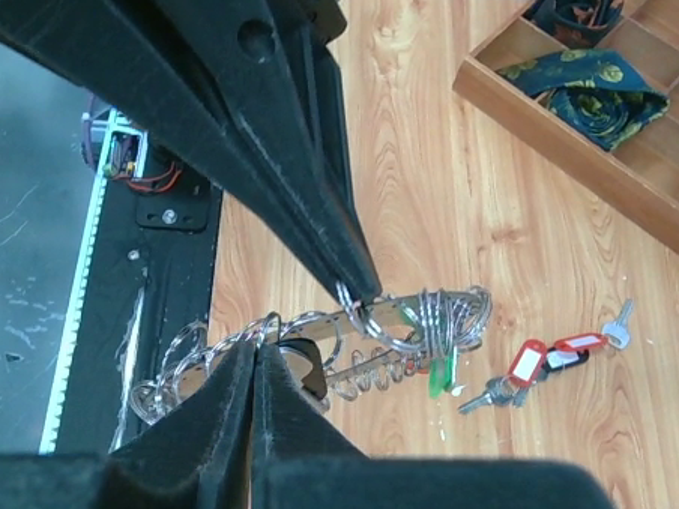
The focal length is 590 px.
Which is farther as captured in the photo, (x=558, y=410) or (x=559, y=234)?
(x=559, y=234)

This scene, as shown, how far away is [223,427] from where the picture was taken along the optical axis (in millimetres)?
88

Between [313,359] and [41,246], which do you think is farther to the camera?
[41,246]

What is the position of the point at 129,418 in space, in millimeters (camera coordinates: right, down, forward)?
(-181, 141, 482)

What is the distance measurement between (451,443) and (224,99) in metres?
0.438

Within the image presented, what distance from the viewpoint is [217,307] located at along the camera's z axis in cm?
53.5

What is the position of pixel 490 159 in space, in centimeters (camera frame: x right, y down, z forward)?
(15.6, -9.9, 63.6)

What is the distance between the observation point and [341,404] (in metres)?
0.510

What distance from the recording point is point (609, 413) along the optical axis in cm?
53.4

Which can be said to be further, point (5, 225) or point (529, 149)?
point (529, 149)

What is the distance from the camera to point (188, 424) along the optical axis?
0.291 ft

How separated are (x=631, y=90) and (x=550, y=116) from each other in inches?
2.93

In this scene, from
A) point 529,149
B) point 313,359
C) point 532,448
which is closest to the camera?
point 313,359

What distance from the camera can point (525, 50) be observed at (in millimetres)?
665

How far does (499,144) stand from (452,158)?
5.5 centimetres

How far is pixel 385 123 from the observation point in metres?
0.642

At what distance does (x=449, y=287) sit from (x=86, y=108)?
0.423 m

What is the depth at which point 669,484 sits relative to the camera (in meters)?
0.514

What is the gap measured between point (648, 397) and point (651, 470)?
0.064m

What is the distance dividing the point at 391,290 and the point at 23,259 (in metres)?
0.352

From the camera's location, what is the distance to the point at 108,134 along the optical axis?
0.599 meters

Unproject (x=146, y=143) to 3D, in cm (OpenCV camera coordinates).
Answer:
(-20.2, -11.6, 59.8)

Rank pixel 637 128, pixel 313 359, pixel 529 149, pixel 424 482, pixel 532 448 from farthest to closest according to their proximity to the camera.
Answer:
pixel 529 149 > pixel 637 128 > pixel 532 448 > pixel 313 359 > pixel 424 482
